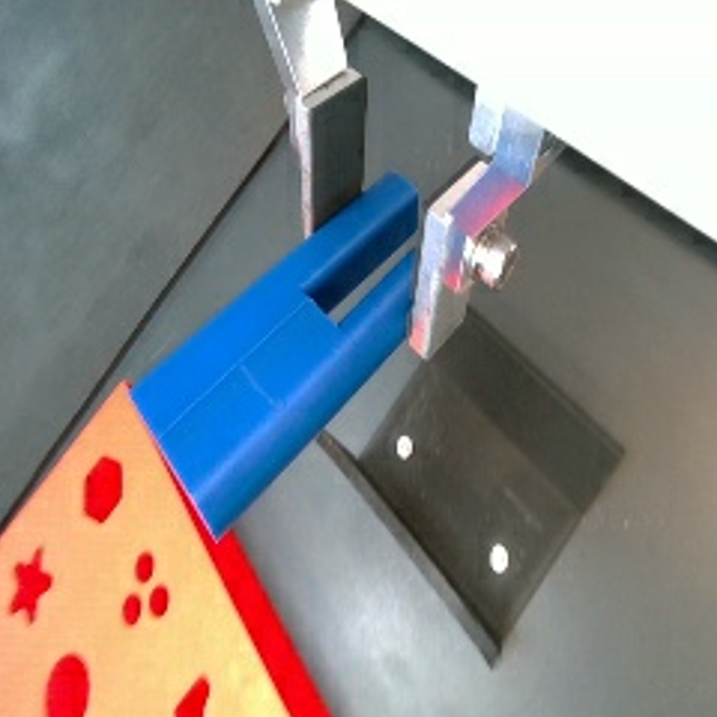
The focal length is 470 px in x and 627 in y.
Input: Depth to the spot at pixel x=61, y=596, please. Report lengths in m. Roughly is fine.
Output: Maybe 0.30 metres.
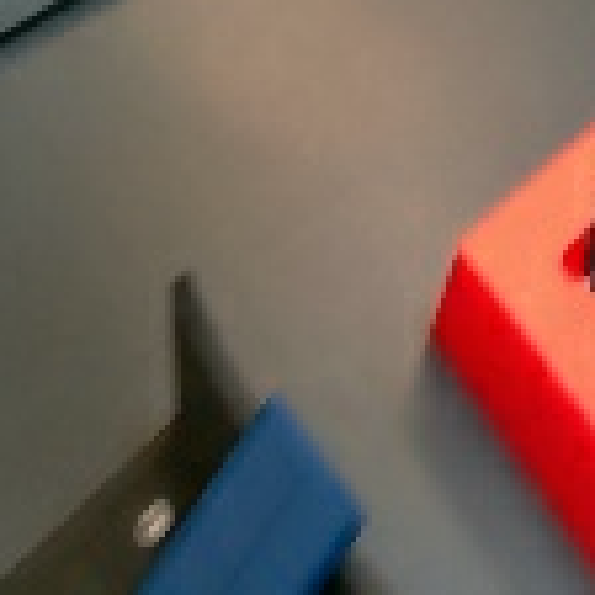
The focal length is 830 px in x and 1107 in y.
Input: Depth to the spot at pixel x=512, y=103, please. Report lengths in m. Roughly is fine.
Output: Maybe 0.41 metres.
